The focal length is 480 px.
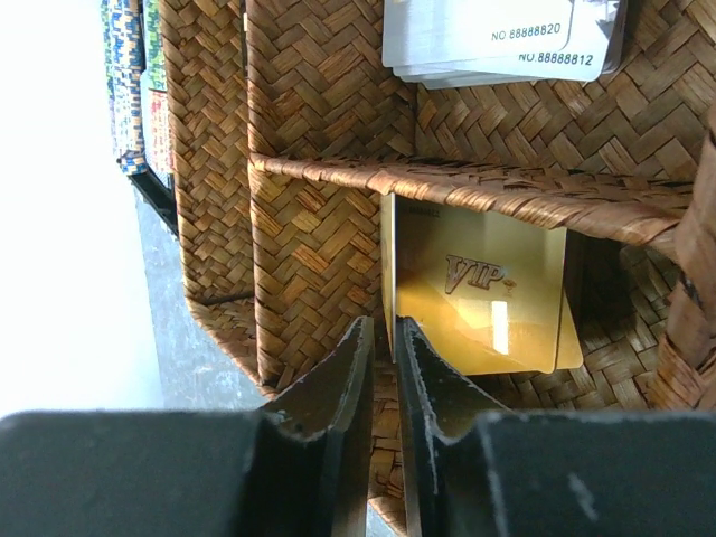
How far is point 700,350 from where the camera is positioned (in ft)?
0.218

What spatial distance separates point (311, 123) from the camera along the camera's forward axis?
7.49 inches

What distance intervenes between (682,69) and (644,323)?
0.073 m

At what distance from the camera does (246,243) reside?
30.1 cm

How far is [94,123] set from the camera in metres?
0.777

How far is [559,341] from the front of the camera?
147mm

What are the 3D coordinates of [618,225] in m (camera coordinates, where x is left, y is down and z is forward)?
(-0.040, -0.007, 0.071)

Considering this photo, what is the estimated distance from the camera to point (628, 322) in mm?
147

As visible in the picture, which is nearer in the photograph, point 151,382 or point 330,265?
point 330,265

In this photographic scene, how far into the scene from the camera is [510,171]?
14.1 cm

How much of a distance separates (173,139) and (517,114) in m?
0.180

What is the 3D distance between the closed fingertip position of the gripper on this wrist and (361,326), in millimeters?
20

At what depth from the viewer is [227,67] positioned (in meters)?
0.270

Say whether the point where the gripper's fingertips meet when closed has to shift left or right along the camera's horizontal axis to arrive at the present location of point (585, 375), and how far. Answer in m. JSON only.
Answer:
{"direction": "right", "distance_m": 0.070}

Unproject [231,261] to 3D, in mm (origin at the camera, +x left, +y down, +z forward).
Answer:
(76, -4, 297)

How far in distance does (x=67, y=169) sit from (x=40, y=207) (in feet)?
0.226

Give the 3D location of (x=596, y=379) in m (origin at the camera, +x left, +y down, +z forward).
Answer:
(-0.082, 0.038, 0.159)

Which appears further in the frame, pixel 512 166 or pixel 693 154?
pixel 512 166

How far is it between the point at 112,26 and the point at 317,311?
472 millimetres

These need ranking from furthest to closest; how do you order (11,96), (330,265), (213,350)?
(11,96) → (213,350) → (330,265)

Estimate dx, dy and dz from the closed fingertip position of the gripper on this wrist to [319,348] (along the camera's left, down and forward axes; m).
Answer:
(0.025, 0.018, 0.067)

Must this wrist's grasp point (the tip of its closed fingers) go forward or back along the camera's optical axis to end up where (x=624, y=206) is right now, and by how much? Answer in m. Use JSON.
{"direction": "back", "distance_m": 0.076}

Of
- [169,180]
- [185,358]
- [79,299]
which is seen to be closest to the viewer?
[169,180]

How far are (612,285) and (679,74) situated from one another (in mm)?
64

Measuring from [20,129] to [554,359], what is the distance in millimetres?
831

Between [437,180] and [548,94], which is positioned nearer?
[437,180]

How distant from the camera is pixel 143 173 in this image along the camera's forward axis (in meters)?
0.550
